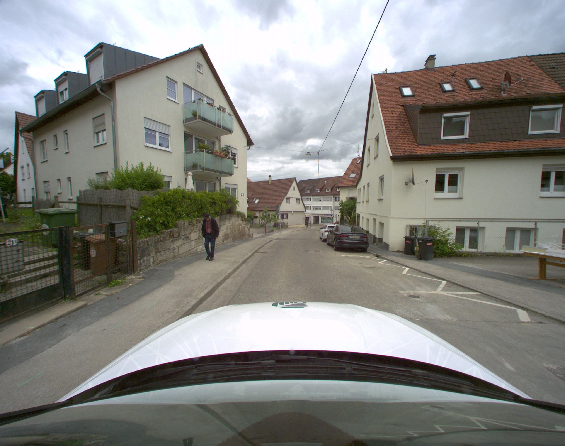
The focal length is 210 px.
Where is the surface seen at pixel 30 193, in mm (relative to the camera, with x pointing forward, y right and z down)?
(22082, -26751, -2899)

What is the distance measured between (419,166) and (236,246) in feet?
34.3

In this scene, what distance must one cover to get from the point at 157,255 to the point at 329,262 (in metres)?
5.78

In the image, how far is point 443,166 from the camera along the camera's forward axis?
10288mm

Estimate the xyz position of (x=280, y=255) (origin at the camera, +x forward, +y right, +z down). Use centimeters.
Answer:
(987, -30, 156)

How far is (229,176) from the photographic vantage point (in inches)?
555

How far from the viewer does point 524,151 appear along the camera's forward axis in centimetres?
925

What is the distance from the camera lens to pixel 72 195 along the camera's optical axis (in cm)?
1331

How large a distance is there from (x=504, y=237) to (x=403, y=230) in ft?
14.5

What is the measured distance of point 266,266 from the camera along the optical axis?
749 centimetres

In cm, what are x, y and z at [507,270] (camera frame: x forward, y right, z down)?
(639, 669, 145)

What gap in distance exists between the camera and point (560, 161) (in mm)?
9400

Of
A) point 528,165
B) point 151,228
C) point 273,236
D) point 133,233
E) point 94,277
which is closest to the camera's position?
point 94,277

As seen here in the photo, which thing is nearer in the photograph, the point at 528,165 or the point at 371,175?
the point at 528,165

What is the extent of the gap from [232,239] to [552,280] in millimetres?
13429

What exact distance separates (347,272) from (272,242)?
415 inches

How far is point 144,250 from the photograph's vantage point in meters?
5.78

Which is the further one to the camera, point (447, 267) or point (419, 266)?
point (419, 266)

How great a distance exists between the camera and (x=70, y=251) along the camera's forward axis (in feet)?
11.7

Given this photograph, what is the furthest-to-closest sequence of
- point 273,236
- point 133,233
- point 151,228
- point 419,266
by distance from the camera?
point 273,236, point 419,266, point 151,228, point 133,233

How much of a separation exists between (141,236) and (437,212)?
12.4 metres

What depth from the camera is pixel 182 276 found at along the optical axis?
17.8 feet
